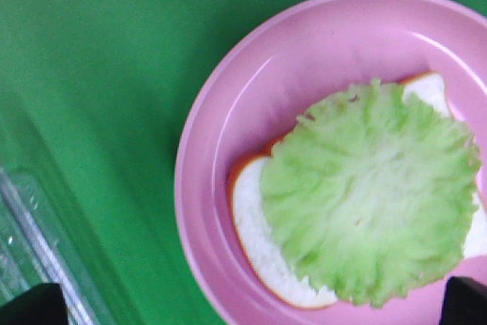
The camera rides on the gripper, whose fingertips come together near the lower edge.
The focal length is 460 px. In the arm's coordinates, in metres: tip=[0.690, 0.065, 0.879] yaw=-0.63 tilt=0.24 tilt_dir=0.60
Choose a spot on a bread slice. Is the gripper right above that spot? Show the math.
Bread slice: pixel (263, 253)
Going straight down, the gripper lands at: (231, 218)
Gap right in the picture ≈ 0.017 m
Gap up in the picture ≈ -0.017 m
Picture right, in the arm's axes = (cos(yaw), sin(yaw)) = (cos(-0.63), sin(-0.63)) = (0.808, -0.589)
Picture up, in the arm's axes = (-sin(yaw), cos(yaw)) = (0.589, 0.808)
Move = gap right × picture right + gap up × picture up = 0.017 × (0.808, -0.589) + (-0.017) × (0.589, 0.808) = (0.004, -0.024) m
Goal = tip + move = (0.690, 0.065) + (0.004, -0.024) = (0.694, 0.041) m
Distance to move = √(0.004² + (-0.024)²) = 0.024 m
Lined up (within 0.02 m)? 0.024 ≥ 0.02, so no
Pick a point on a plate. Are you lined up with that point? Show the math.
Plate: pixel (338, 39)
Going straight down, the gripper lands at: (231, 218)
Gap right in the picture ≈ 0.056 m
Gap up in the picture ≈ 0.094 m
Picture right, in the arm's axes = (cos(yaw), sin(yaw)) = (cos(-0.63), sin(-0.63)) = (0.808, -0.589)
Picture up, in the arm's axes = (-sin(yaw), cos(yaw)) = (0.589, 0.808)
Move = gap right × picture right + gap up × picture up = 0.056 × (0.808, -0.589) + 0.094 × (0.589, 0.808) = (0.101, 0.043) m
Goal = tip + move = (0.690, 0.065) + (0.101, 0.043) = (0.791, 0.108) m
Distance to move = √(0.101² + 0.043²) = 0.110 m
Lined up (within 0.02 m)? 0.110 ≥ 0.02, so no
